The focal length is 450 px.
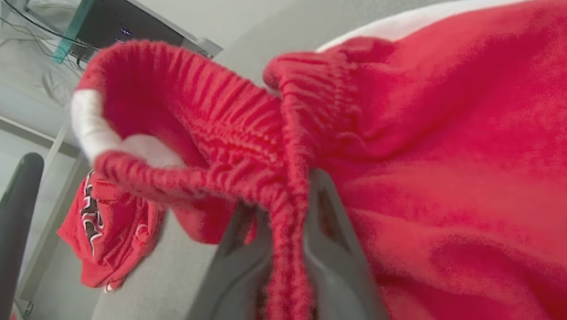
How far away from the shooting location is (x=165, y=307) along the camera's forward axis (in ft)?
1.14

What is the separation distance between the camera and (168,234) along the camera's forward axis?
0.41 meters

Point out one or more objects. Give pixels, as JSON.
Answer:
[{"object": "garment", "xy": [563, 144]}, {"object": "elastic waistband", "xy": [206, 125]}]

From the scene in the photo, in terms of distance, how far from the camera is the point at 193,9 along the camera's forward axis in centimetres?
97.2

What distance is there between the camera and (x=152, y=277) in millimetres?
395
